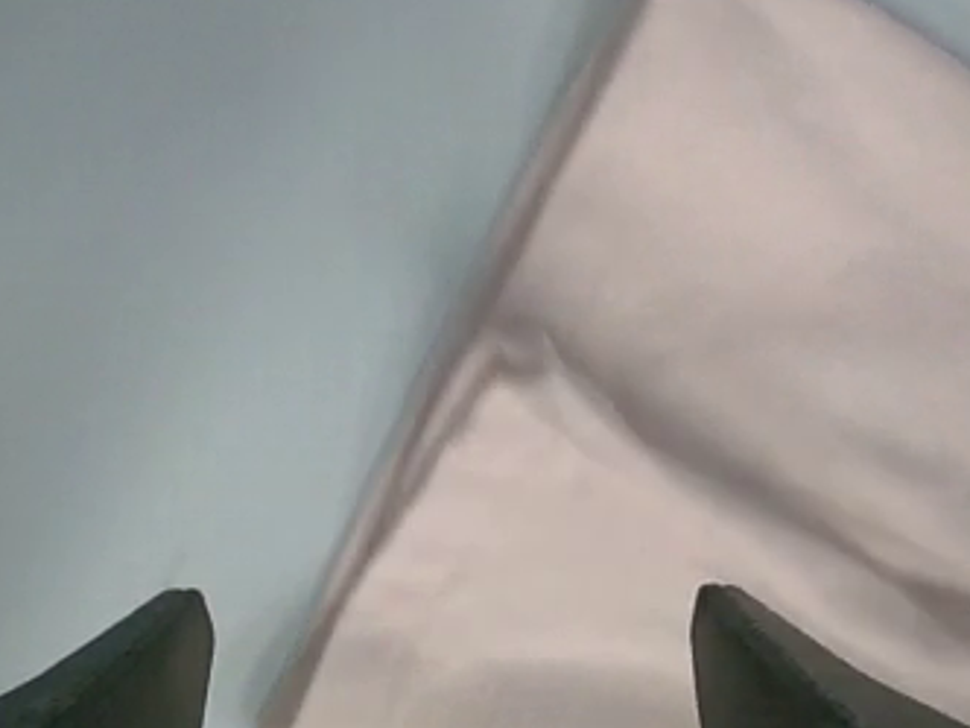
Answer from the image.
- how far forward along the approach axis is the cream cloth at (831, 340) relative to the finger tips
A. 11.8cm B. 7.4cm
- A. 11.8cm
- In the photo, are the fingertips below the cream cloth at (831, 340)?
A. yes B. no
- A. yes
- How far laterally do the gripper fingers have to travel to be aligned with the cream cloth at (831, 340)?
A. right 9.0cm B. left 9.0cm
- A. right 9.0cm
